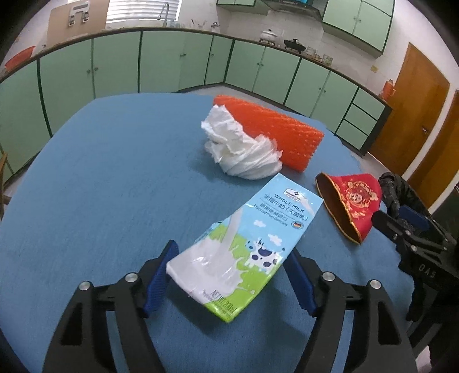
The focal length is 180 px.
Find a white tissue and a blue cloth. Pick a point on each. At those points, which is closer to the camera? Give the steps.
White tissue: at (241, 155), depth ≈ 16.3 cm
Blue cloth: at (88, 213), depth ≈ 11.8 cm
Depths: 11.8 < 16.3
Closer to the camera: blue cloth
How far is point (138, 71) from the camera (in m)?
1.074
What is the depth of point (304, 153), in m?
0.183
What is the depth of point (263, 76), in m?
1.792
